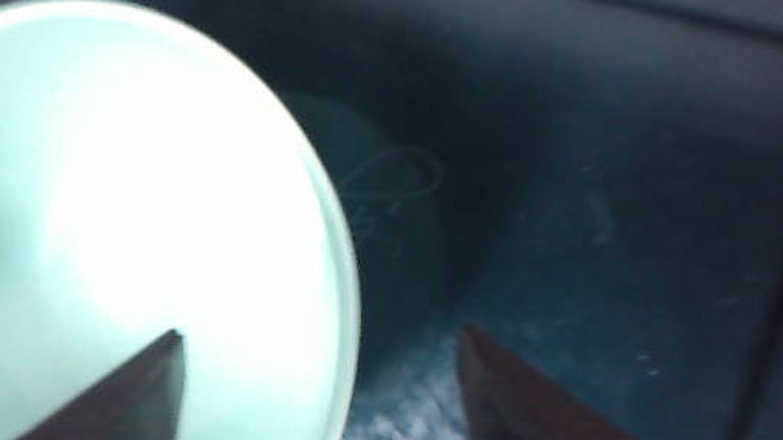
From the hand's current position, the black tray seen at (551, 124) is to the right.
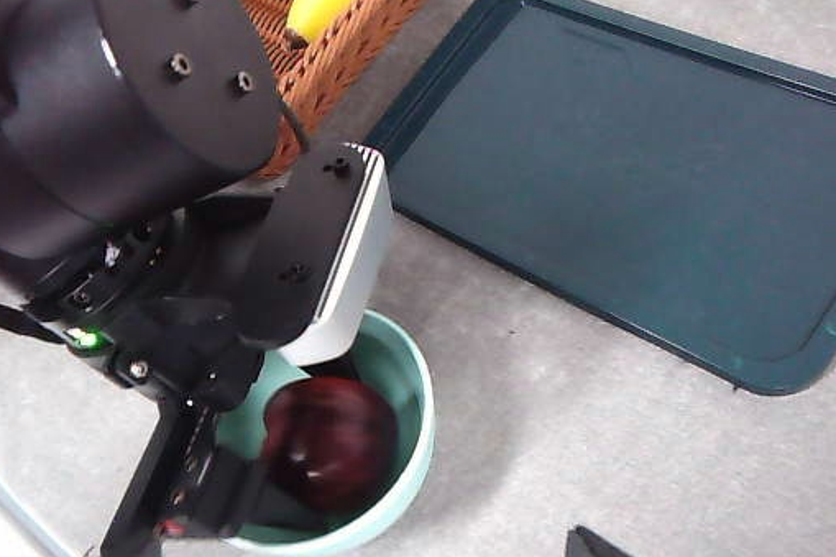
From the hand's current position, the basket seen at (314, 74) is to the left.
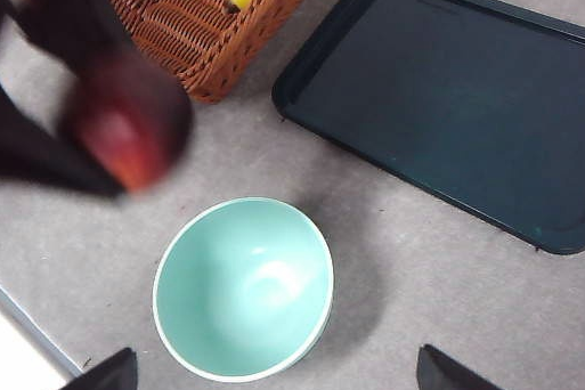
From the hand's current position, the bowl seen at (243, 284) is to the left.
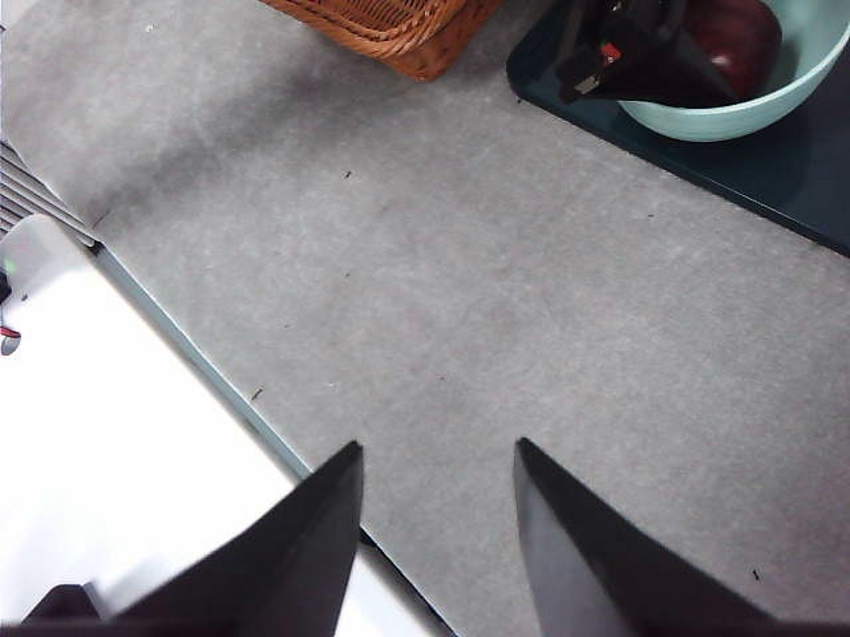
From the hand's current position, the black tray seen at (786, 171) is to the right.
